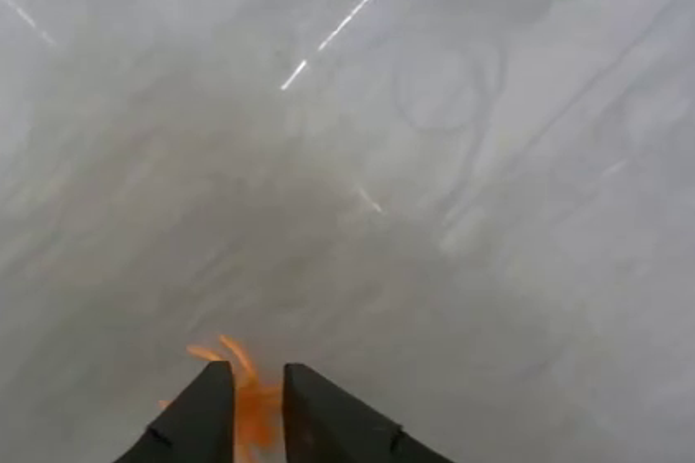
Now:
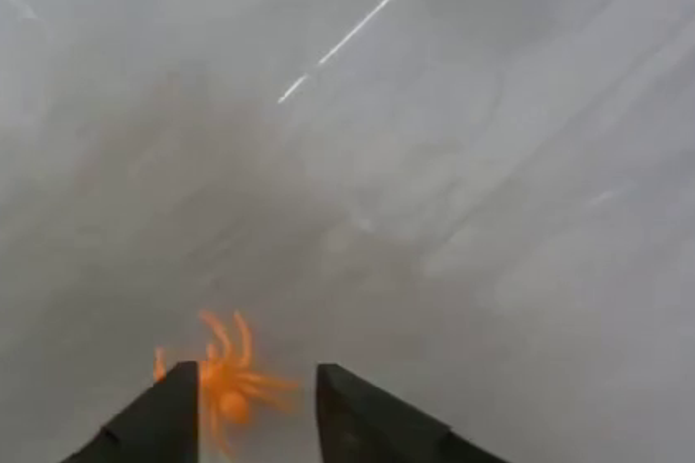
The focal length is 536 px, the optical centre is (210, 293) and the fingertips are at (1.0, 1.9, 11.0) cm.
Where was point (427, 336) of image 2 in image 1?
[446, 344]
